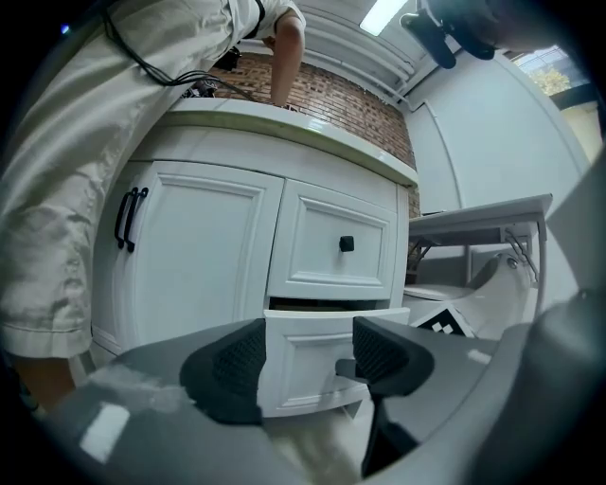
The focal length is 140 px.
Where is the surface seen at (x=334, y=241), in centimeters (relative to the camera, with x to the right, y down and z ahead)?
(5.9, -0.6, 27.7)

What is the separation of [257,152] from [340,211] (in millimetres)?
202

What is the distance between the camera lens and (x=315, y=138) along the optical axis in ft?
0.83

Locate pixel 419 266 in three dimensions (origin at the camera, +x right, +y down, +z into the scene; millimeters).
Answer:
(799, 158, 831)

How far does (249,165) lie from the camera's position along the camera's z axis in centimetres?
23.8

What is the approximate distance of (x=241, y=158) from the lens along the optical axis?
0.23m

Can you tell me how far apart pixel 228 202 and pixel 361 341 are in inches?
10.30

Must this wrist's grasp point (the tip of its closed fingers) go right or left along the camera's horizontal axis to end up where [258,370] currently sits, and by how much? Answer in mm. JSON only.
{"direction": "left", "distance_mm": 38}

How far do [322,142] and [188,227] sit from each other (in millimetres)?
303

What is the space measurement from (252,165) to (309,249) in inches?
7.54

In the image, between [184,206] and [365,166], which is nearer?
[184,206]

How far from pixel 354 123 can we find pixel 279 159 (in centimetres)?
107.3

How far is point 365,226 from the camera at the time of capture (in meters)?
0.30

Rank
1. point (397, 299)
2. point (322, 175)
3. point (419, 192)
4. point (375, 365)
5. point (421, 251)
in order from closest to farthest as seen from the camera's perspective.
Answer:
1. point (375, 365)
2. point (322, 175)
3. point (397, 299)
4. point (421, 251)
5. point (419, 192)

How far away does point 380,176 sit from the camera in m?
0.32

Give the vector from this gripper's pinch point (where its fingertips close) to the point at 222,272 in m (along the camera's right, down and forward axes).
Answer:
(-0.145, -0.006, 0.106)

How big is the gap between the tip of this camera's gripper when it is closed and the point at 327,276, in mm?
160

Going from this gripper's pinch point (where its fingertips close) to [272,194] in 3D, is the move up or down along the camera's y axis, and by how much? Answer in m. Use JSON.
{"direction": "up", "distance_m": 0.142}

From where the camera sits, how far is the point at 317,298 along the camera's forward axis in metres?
0.25

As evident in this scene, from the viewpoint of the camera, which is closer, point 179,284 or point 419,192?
point 179,284

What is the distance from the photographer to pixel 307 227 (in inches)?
10.32

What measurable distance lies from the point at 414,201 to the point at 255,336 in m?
1.35

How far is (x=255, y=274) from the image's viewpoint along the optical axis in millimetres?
230

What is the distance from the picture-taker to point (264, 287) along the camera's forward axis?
9.14 inches

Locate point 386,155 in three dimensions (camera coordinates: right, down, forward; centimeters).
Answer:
(20.1, -21.6, 29.0)

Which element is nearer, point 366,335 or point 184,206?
point 366,335

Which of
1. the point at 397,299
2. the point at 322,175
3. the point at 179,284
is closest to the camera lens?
the point at 179,284
